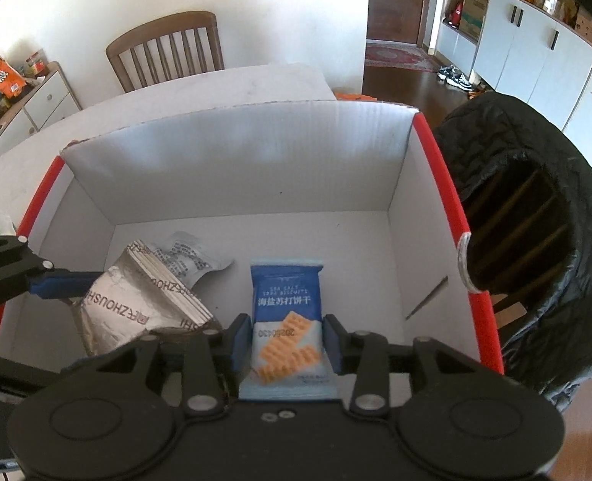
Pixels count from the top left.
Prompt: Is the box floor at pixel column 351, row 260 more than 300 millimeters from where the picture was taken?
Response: No

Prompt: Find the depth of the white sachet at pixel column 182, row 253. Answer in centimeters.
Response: I'd say 22.1 centimeters.

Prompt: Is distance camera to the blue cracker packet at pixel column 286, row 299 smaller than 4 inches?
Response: No

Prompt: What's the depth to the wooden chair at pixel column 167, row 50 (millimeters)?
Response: 838 millimeters from the camera.

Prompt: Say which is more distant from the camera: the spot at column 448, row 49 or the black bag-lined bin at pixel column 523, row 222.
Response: The spot at column 448, row 49 is deeper.

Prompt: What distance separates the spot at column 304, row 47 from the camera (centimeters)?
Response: I'd say 93.4 centimeters.

